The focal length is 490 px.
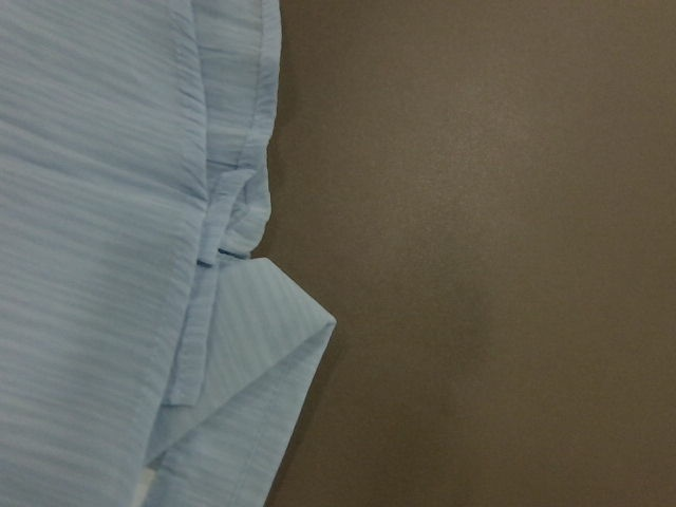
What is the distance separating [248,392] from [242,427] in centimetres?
1.3

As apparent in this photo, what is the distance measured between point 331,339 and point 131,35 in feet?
0.485

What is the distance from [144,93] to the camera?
0.196 meters

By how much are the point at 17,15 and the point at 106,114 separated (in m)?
0.053

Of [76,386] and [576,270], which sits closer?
[76,386]

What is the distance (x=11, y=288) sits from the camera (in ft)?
0.564

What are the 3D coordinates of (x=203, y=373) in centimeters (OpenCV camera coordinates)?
(-5.0, 4.5, 18.1)

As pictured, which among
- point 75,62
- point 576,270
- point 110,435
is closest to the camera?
point 110,435

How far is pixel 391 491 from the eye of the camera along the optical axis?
0.629 ft

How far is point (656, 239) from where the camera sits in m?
0.241

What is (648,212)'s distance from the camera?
242 millimetres

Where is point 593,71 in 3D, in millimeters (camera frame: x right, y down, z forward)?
(130, -93, 249)

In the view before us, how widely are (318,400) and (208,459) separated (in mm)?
45

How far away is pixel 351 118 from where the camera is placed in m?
0.214

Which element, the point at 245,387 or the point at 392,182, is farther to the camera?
the point at 392,182

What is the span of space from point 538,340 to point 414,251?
0.069 m

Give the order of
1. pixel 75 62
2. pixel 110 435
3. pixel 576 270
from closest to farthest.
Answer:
pixel 110 435, pixel 75 62, pixel 576 270

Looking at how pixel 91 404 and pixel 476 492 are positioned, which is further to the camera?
pixel 476 492

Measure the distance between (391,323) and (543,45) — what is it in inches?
6.37

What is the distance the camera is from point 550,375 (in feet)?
0.709

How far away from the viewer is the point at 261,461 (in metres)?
0.182

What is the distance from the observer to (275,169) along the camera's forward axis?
0.203 meters

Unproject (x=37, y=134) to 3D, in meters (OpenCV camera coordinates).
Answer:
(-0.113, -0.044, 0.183)
